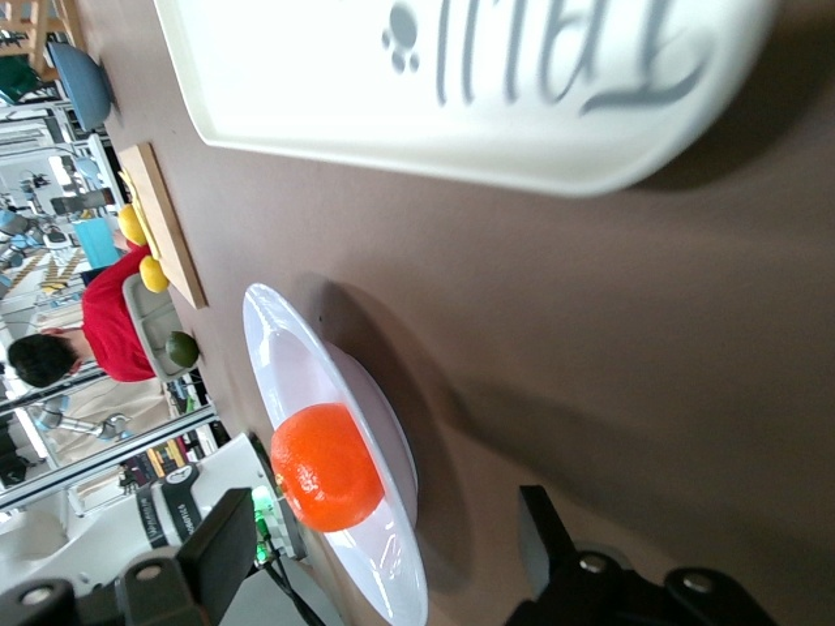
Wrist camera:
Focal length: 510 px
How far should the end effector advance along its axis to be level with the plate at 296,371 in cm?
18.3 cm more.

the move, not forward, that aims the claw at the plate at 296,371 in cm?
Shift 7.2 cm left and 0.1 cm up.

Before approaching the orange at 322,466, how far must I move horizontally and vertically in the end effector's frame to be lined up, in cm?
Move the gripper 3.8 cm left and 2.9 cm down.

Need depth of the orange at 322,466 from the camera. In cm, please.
It's about 25.9 cm away.

